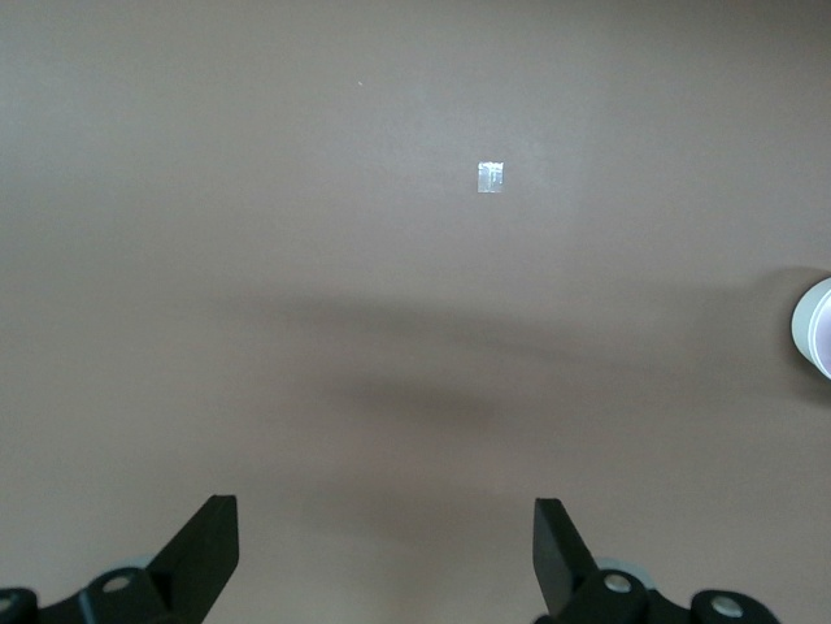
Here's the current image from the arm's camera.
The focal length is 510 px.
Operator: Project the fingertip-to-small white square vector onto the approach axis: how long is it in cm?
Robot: approx. 36.8 cm
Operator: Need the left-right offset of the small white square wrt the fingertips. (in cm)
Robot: right by 8.1 cm
